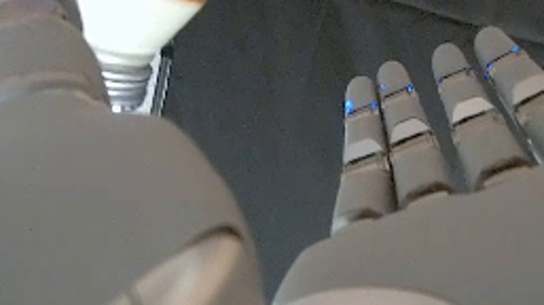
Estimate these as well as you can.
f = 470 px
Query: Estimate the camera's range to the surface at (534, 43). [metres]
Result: ~0.50 m
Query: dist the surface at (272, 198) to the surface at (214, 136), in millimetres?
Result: ~176 mm
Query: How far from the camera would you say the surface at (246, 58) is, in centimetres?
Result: ~86 cm
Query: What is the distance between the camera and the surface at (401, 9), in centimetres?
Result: ~63 cm
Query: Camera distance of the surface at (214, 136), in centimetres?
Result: ~92 cm
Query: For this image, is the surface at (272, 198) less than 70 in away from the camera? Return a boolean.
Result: True
